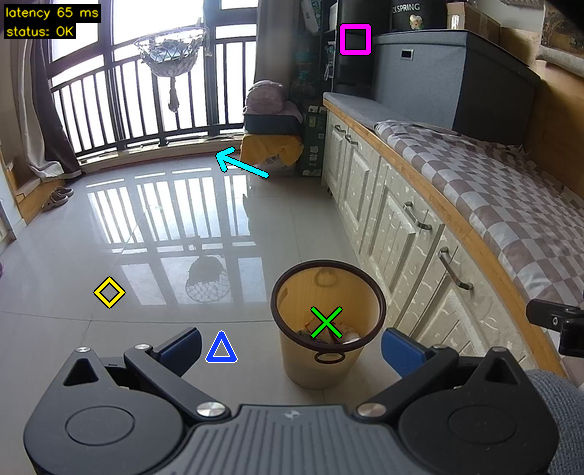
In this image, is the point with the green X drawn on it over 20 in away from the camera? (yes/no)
Yes
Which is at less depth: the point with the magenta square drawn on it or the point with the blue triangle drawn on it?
The point with the blue triangle drawn on it
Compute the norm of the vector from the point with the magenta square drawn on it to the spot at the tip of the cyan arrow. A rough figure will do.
52 in
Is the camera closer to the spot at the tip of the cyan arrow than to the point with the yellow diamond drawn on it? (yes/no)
No
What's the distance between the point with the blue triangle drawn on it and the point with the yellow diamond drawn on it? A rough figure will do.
21 in
